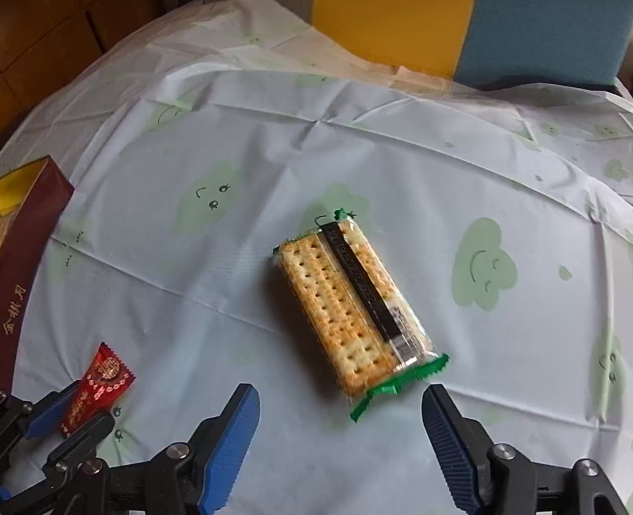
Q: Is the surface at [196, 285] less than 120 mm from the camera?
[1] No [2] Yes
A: 1
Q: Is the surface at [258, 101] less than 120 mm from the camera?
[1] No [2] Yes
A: 1
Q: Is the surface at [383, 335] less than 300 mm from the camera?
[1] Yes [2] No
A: 1
